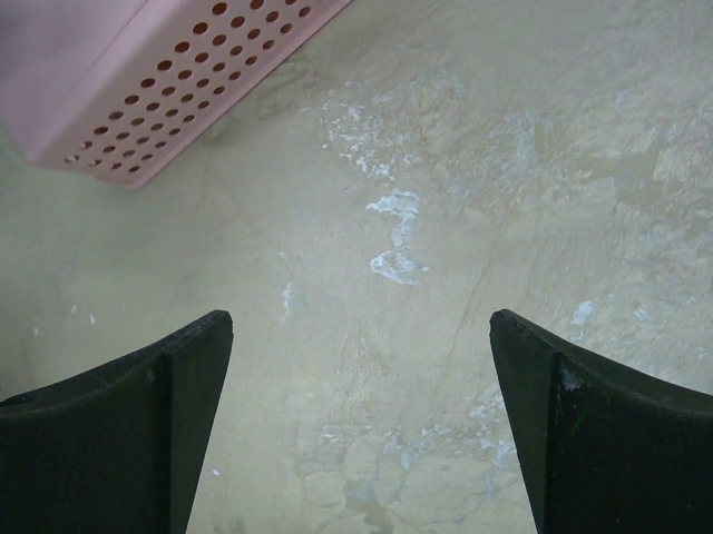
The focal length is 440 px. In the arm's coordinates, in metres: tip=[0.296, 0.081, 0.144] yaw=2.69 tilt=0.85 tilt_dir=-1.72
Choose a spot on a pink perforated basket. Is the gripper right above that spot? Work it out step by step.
Pink perforated basket: pixel (113, 83)
Going straight down, the gripper lands at: (430, 279)
Gap right in the picture ~ -0.158 m
Gap up in the picture ~ 0.111 m
Picture right, in the arm's axes = (cos(yaw), sin(yaw)) = (cos(2.69), sin(2.69)) = (-0.900, 0.436)
Picture up, in the arm's axes = (-sin(yaw), cos(yaw)) = (-0.436, -0.900)
Move = gap right * picture right + gap up * picture up = -0.158 * (-0.900, 0.436) + 0.111 * (-0.436, -0.900) = (0.094, -0.169) m
Goal = tip + move = (0.296, 0.081) + (0.094, -0.169) = (0.390, -0.088) m
Distance to move = sqrt(0.094**2 + (-0.169)**2) = 0.193 m
Lined up (within 0.02 m)? 0.193 >= 0.02, so no
